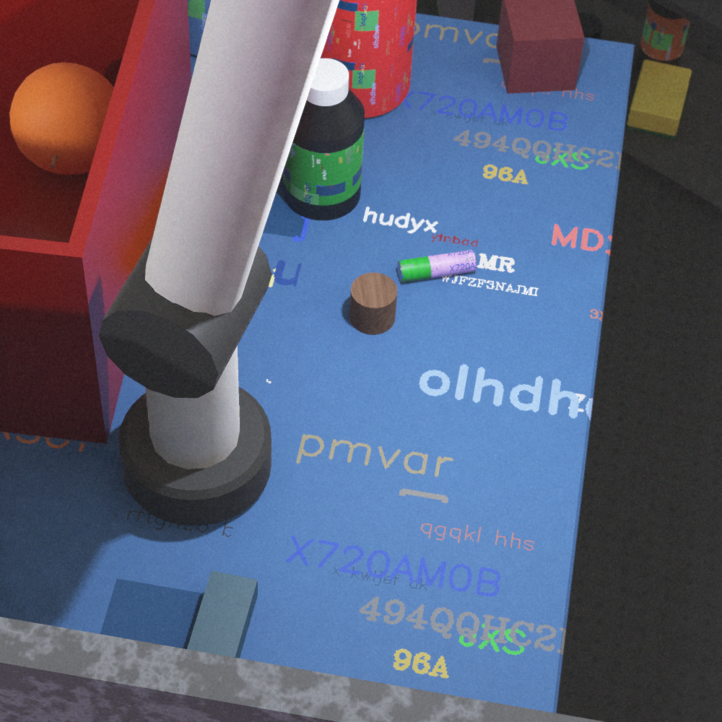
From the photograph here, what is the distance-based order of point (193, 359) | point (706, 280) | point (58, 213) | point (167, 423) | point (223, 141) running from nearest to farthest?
1. point (223, 141)
2. point (193, 359)
3. point (167, 423)
4. point (58, 213)
5. point (706, 280)

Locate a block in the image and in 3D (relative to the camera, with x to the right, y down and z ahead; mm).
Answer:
[224,614], at (-75, 141, 988)

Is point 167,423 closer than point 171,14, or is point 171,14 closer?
point 167,423

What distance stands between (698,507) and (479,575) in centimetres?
111.3

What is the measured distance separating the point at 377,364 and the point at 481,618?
18.9cm

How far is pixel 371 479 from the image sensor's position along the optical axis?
42.05 inches

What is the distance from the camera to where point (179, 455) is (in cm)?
101.7

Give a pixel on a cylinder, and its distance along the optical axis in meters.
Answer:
(372, 303), 1.117 meters

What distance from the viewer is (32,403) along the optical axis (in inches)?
41.43

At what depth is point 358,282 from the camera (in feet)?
3.699

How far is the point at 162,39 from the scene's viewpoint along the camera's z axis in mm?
1109

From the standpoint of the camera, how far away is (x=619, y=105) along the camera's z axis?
1.274m

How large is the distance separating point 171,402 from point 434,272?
24.8 centimetres

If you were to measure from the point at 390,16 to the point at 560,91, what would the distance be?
162 millimetres

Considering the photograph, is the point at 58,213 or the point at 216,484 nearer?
the point at 216,484

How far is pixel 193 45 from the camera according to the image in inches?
50.17

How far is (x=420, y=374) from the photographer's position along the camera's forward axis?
3.668ft

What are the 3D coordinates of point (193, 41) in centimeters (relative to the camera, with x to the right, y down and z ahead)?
(-12.0, -22.8, 127.2)

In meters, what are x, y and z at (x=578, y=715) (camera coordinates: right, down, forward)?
(0.234, 0.382, 1.920)
